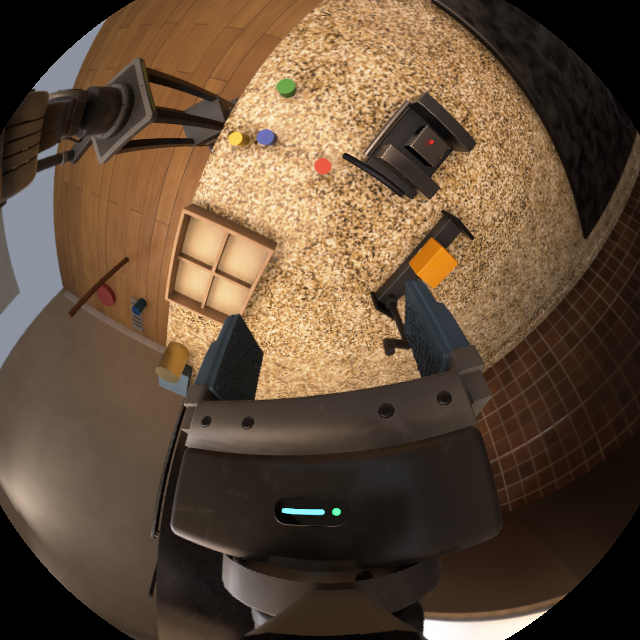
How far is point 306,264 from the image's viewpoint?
431 mm

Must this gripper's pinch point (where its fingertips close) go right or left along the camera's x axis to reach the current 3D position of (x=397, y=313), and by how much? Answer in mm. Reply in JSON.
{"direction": "right", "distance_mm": 143}

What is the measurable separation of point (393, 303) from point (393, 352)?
15.5 cm

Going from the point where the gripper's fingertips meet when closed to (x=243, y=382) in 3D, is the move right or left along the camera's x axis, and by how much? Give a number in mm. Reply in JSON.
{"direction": "left", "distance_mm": 46}

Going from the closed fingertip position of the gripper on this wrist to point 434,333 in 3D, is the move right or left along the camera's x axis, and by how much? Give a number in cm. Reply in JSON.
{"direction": "right", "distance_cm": 4.3}

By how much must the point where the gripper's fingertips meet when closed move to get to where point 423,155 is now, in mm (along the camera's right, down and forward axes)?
(147, -240, 105)

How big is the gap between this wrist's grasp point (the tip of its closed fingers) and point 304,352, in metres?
0.48

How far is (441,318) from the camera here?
8.5 cm

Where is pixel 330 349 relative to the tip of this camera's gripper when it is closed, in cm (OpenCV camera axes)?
(2.5, 7.8, 46.5)

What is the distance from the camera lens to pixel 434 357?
0.271 feet

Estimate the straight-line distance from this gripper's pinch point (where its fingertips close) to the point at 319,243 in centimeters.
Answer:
30.6

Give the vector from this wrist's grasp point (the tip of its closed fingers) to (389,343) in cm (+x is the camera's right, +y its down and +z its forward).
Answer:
(9.5, 3.2, 17.4)

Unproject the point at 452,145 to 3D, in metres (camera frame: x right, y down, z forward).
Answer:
(0.210, -0.276, 0.231)

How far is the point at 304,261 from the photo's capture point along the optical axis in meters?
0.43

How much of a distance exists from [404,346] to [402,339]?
2.9 cm

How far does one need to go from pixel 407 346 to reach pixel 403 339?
0.85 inches

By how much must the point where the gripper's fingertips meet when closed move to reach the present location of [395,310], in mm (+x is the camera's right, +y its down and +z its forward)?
(142, -19, 281)

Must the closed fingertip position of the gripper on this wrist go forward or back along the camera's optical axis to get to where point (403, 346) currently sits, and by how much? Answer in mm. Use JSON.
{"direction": "forward", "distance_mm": 202}

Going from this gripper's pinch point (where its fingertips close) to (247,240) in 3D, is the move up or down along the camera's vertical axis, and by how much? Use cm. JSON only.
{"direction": "up", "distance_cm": 13.9}

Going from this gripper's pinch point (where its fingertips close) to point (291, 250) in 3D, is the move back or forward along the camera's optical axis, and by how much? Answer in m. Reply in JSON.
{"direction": "forward", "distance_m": 0.279}
